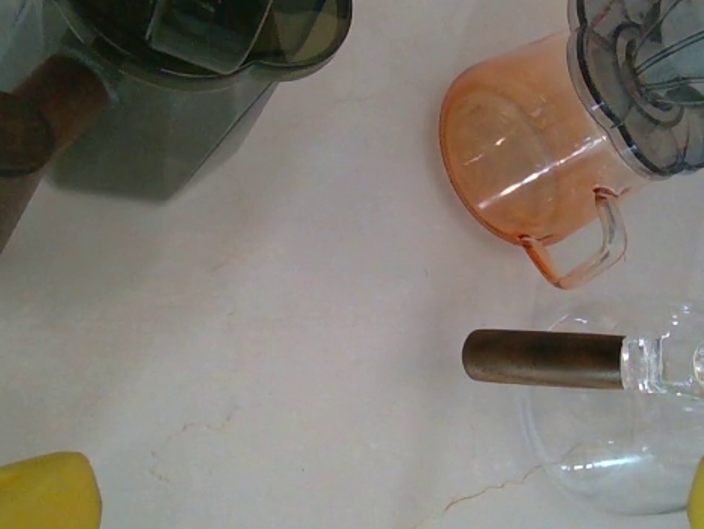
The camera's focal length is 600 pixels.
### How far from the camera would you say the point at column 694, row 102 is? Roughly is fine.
23 cm.

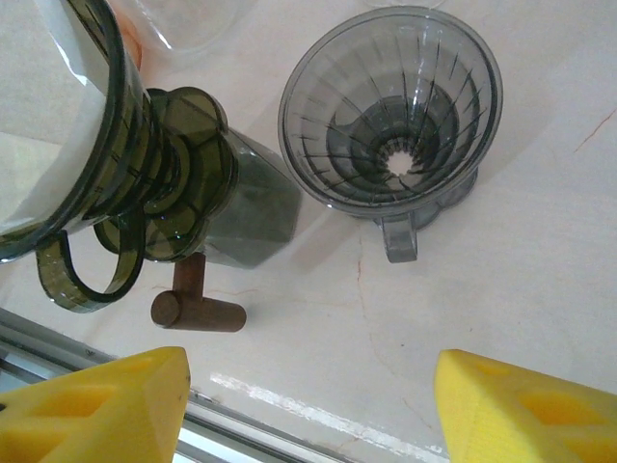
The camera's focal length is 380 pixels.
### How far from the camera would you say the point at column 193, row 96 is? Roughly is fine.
19 cm.

